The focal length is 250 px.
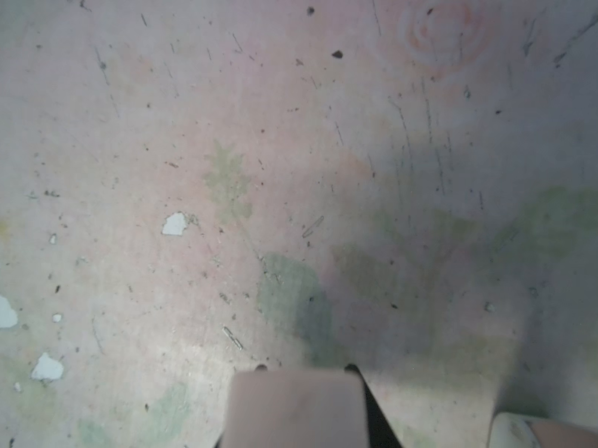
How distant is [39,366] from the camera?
0.408ft

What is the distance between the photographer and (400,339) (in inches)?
4.45

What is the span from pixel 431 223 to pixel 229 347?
4.21 inches

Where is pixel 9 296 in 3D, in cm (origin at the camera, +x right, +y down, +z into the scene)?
(-14.1, 3.3, 12.4)

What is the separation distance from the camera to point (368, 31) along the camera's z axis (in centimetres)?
11.1

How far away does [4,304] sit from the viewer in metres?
0.124

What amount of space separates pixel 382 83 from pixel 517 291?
0.341ft

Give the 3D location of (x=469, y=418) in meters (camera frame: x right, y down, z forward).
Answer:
(0.079, 0.084, 0.112)

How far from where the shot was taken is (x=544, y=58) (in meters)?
0.107

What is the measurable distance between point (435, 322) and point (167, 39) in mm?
168

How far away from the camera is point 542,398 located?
110mm

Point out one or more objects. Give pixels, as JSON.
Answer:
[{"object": "pale pink stapler", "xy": [295, 407]}]

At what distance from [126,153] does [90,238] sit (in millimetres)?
42

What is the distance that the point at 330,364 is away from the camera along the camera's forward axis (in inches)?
4.52

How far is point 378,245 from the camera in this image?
4.43 inches
